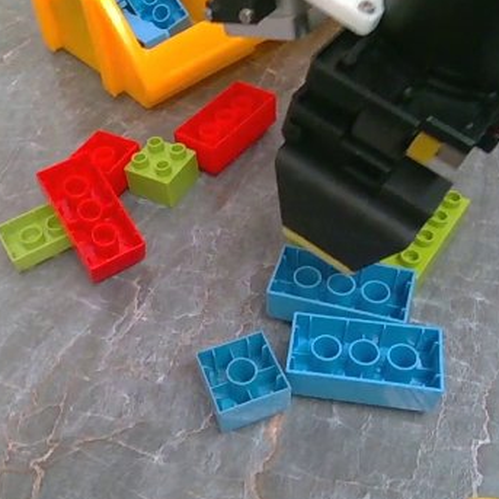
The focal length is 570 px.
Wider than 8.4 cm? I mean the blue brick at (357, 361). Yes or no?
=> No.
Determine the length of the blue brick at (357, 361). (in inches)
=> 2.5
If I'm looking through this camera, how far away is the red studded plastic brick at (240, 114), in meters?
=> 0.355
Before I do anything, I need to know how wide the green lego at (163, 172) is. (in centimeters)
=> 3.7
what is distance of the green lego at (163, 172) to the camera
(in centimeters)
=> 32.5
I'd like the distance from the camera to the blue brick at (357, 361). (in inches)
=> 9.4
